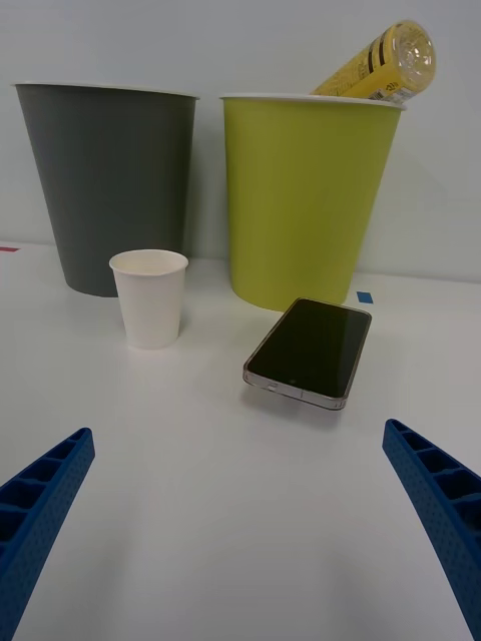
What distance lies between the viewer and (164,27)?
484 millimetres

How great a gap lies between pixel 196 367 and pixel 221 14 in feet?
1.405

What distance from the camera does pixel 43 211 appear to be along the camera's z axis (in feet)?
2.101

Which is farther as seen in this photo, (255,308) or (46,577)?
(255,308)

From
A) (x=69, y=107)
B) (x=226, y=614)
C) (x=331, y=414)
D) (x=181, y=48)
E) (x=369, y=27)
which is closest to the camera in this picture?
(x=226, y=614)

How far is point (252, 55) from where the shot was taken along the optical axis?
1.608 ft

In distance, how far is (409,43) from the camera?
34.9 cm

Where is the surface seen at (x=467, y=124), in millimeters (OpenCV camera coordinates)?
(297, -256, 506)

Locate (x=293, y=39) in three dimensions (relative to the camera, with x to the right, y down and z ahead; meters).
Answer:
(0.066, -0.346, 0.477)

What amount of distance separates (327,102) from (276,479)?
0.323 m

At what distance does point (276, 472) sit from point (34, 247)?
573 mm

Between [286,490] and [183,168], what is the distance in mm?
380

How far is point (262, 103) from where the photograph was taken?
1.216 feet

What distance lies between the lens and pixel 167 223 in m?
0.482

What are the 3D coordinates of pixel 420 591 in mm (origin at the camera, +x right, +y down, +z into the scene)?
(93, 138, 199)

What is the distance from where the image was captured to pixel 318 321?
1.240 feet

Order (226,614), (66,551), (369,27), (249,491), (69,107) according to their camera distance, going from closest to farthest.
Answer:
(226,614) → (66,551) → (249,491) → (69,107) → (369,27)

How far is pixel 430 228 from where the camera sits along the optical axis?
0.581 metres

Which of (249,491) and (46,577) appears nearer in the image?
(46,577)

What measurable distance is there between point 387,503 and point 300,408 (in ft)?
0.325

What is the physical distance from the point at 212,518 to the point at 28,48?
2.002ft

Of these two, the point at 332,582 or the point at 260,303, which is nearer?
the point at 332,582

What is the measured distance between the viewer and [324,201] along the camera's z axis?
0.410m
